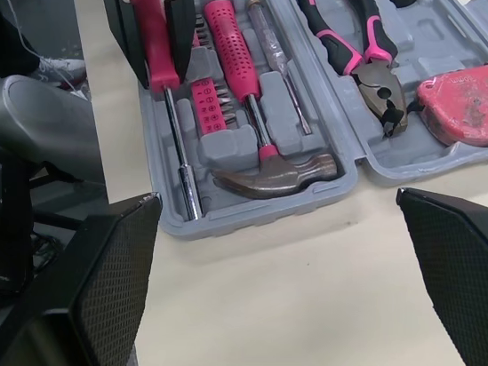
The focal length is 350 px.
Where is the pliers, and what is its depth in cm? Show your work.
Position in the image: (381, 91)
Edges: (333, 68), (388, 37)
Span in the image = sqrt((388 - 333)**2 + (68 - 37)**2) = 63 px
True span ~ 4.7 cm
Distance = focal length * true span / span in the image = 350 * 4.7 / 63 = 26.1 cm
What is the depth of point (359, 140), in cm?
21.6
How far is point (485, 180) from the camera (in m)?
0.216
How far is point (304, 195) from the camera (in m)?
0.201
